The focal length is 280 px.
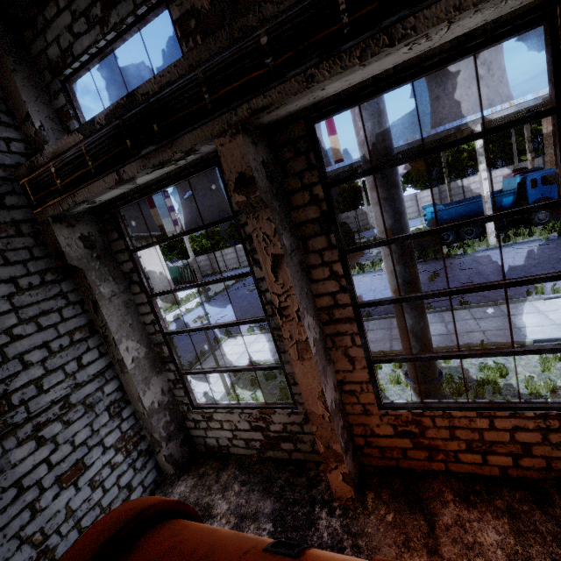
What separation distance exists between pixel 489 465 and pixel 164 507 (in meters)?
5.21

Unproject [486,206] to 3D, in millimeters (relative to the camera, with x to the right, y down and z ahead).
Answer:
(13568, -4889, 18516)

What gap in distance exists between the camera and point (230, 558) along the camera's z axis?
9.41ft

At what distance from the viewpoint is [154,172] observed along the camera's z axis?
4473 millimetres

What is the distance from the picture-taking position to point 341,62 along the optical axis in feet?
9.74

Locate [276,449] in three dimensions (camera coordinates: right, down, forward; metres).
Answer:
(-0.09, 3.86, 6.41)

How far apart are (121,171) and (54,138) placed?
2667mm

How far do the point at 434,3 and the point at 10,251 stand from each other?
23.0ft

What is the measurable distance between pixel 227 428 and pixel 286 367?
8.43 ft

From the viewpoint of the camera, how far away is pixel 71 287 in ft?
19.0

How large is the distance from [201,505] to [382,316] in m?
9.98

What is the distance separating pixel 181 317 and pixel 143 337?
745 inches

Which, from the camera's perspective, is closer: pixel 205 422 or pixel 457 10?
pixel 457 10

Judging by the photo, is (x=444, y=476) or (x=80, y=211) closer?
(x=444, y=476)

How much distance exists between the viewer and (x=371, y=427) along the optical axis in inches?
211

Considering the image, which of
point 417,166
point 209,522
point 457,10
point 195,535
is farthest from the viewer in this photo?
point 417,166

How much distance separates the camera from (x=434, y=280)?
15820mm

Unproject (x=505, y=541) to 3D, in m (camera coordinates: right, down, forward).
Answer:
(3.17, 3.68, 3.95)

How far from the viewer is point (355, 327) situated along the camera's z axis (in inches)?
191

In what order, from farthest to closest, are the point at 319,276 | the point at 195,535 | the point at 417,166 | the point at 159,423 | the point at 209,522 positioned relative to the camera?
the point at 417,166 > the point at 159,423 > the point at 209,522 > the point at 319,276 > the point at 195,535

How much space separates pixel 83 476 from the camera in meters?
5.38

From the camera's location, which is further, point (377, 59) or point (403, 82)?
point (403, 82)

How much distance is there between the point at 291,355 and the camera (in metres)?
4.53
